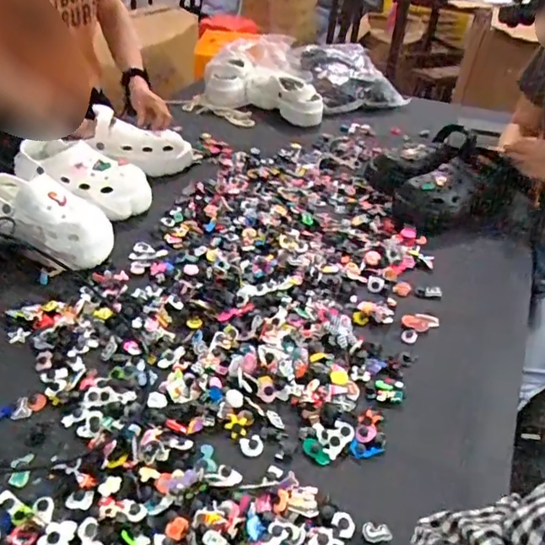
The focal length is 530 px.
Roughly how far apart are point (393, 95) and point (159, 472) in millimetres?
1200

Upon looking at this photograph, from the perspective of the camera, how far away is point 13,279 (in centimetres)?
75.8

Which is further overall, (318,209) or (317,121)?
(317,121)

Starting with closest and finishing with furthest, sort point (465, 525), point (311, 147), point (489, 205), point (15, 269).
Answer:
point (465, 525) → point (15, 269) → point (489, 205) → point (311, 147)

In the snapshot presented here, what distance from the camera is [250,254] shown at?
870 mm

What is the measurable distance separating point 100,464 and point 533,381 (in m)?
0.884

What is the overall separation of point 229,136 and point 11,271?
647mm

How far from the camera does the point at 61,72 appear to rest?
1.120 metres

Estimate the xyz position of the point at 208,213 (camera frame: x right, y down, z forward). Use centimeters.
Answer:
(-11.7, -10.7, 97.2)

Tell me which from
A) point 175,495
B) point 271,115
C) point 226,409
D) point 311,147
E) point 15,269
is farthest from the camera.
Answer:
point 271,115

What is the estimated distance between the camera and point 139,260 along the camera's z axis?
84.9 cm

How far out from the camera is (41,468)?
56.0 cm

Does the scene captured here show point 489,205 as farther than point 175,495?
Yes

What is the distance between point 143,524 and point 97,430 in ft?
0.421

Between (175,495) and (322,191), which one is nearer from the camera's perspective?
(175,495)

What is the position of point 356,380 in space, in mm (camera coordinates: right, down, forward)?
(107, 139, 678)

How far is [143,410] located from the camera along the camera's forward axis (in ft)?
2.038

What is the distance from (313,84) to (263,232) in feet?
1.962

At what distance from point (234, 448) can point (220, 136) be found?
0.838 metres

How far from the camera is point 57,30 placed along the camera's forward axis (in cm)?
102.2

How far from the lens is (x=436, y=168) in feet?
3.338

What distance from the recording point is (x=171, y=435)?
594 mm

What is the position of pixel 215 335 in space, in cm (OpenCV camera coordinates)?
(-7.8, 8.6, 72.5)
